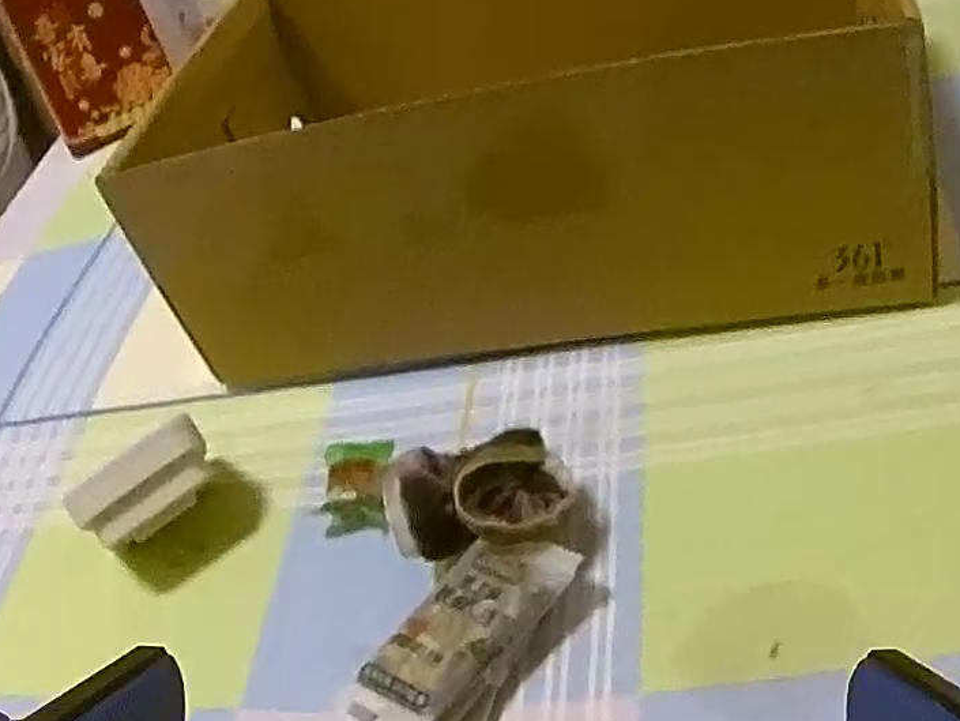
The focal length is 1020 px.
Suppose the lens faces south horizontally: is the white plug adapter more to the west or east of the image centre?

east

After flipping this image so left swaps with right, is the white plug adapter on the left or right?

right

